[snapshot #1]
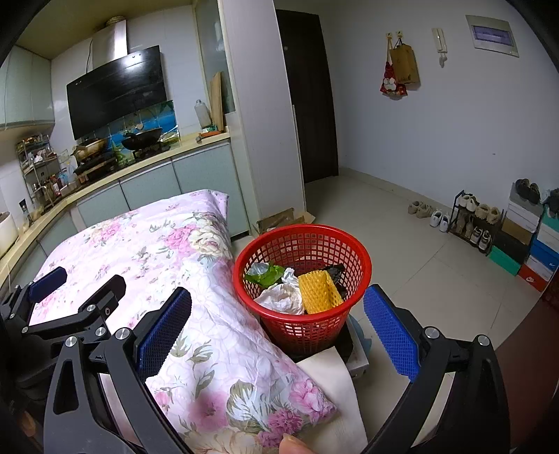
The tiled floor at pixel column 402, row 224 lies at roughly 1432 mm from the camera.
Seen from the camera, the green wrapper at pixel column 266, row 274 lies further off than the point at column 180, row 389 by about 181 mm.
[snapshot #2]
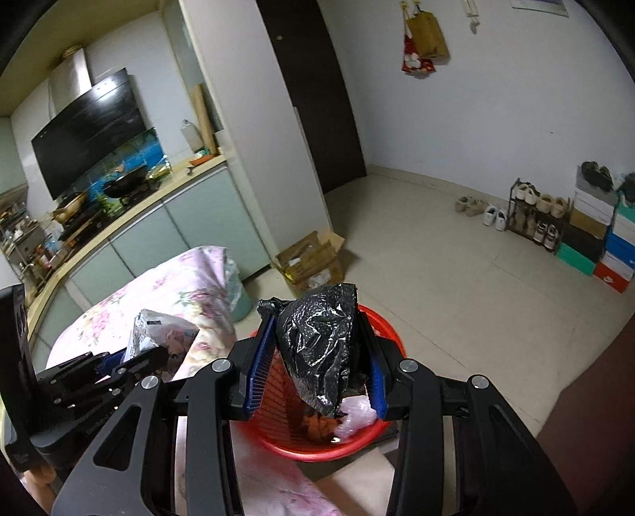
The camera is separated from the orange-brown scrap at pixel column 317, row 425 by 302 mm.
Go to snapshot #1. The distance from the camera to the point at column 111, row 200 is 1020 mm.
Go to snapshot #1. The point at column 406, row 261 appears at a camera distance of 1121 mm.
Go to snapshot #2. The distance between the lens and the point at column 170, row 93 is 1136 mm.
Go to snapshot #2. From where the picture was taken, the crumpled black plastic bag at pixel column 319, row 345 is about 86 mm away.
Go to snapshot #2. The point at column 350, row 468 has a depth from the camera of 238 mm.
